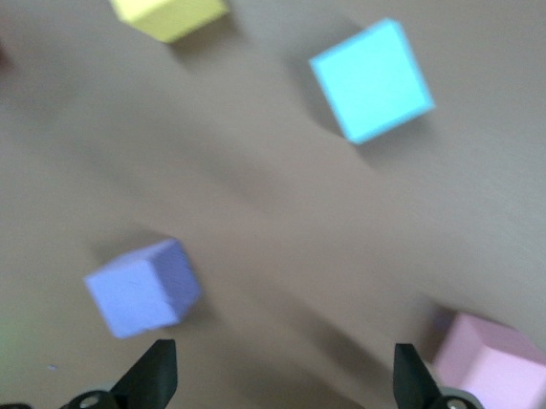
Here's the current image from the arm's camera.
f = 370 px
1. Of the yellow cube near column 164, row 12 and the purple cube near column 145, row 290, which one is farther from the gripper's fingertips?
the yellow cube
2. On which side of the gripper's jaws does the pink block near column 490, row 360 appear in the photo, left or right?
right
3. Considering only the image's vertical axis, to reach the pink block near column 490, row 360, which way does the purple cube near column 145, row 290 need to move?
down
